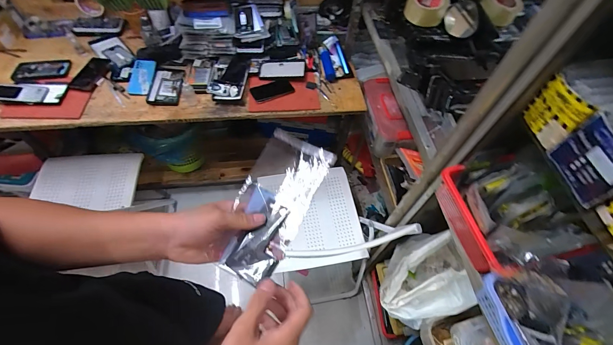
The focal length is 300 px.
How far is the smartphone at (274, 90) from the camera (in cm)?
115.6
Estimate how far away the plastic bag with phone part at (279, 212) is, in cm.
42.0
